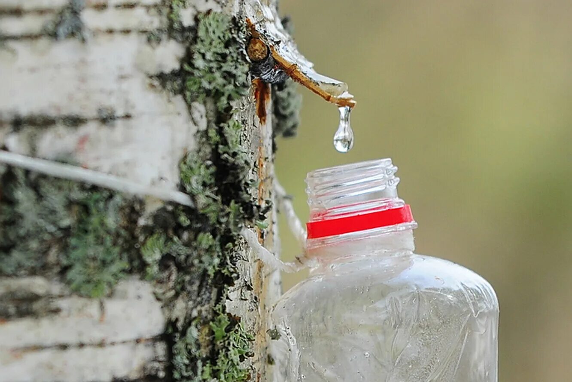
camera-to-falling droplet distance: 29.0 centimeters
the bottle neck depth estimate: 28.9 centimeters
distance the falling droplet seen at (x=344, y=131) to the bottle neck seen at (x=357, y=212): 2.3 centimeters
